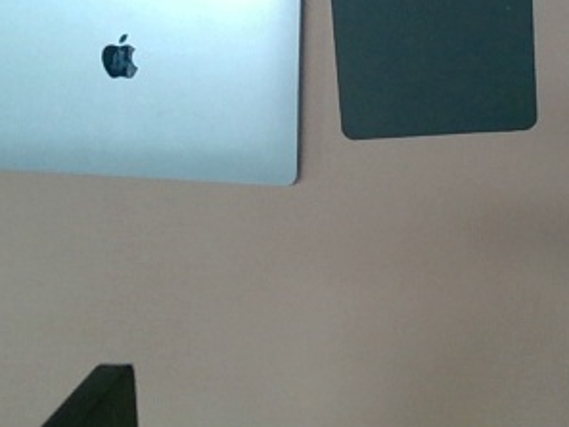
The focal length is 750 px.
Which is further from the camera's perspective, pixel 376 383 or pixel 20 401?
pixel 20 401

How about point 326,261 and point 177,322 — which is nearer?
point 326,261

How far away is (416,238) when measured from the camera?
2.109 feet

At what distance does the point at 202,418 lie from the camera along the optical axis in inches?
28.74

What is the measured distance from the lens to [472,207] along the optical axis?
24.65 inches

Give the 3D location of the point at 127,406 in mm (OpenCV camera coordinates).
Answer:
(-30, 38, 160)

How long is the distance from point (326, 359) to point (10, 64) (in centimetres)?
37.5

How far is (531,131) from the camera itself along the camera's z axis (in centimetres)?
59.7

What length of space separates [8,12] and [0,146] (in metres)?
0.117

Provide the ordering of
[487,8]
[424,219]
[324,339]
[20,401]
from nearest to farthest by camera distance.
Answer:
[487,8], [424,219], [324,339], [20,401]

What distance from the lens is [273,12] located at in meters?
0.601

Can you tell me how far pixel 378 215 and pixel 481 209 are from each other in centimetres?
8.9

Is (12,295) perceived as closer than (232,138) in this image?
No

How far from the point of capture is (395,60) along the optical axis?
601mm

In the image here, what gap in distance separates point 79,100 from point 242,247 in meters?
0.187

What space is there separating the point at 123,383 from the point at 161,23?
50.7 centimetres

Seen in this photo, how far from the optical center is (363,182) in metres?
0.637

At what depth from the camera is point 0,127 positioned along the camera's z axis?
0.679 meters

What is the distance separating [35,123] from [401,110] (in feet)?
1.032

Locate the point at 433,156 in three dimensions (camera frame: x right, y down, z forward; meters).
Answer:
(0.127, -0.048, 0.619)

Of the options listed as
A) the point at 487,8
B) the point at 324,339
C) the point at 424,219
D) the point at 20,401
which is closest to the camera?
the point at 487,8

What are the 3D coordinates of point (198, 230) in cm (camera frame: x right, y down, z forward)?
(-7.3, 1.3, 67.7)

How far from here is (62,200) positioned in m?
0.692
